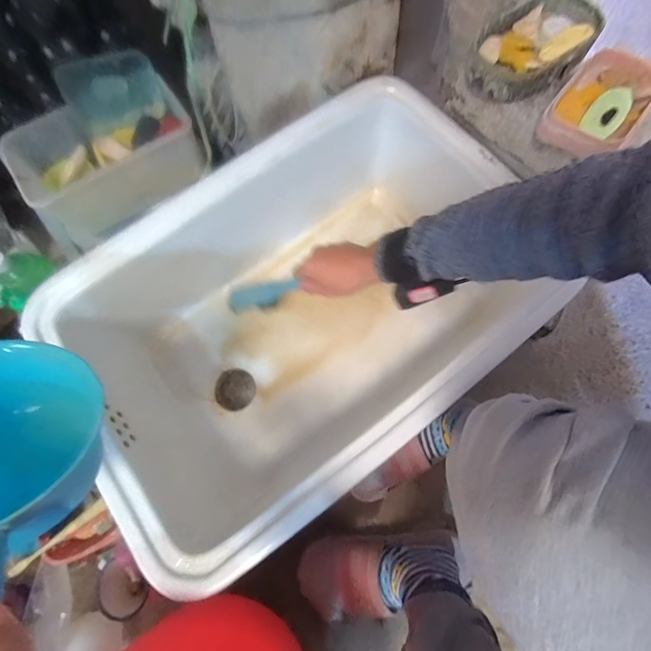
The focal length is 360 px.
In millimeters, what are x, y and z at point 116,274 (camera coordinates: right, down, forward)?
(-270, -65, 465)

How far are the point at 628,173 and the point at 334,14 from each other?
1.274 feet

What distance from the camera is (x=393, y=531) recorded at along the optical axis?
53.9 cm

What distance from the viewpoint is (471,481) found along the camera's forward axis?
0.200 metres

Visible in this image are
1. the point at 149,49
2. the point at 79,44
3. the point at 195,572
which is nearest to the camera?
the point at 195,572

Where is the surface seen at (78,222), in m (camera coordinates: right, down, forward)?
(-0.375, -0.156, 0.547)

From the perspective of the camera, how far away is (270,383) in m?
0.569

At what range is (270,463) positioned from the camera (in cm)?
53.0

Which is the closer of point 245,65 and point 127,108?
point 245,65

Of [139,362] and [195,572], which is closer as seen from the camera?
[195,572]

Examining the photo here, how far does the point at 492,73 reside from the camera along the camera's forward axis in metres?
0.383

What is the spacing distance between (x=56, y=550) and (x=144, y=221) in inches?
19.27

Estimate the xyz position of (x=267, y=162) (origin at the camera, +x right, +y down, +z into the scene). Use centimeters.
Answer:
(-8.4, -23.3, 51.5)

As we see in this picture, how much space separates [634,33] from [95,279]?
1231 mm

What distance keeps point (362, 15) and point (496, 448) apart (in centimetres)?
51.0

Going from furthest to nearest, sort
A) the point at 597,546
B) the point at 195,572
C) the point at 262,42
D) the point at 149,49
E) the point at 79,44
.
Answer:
the point at 149,49, the point at 79,44, the point at 262,42, the point at 195,572, the point at 597,546

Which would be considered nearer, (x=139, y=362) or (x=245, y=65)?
(x=245, y=65)

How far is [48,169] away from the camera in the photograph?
563 mm

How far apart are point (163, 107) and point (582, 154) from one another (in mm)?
581

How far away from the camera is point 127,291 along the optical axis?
1.607 feet

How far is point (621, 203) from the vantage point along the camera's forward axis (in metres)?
0.219

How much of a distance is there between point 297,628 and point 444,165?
0.693 meters

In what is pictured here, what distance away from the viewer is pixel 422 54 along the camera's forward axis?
58.7 centimetres
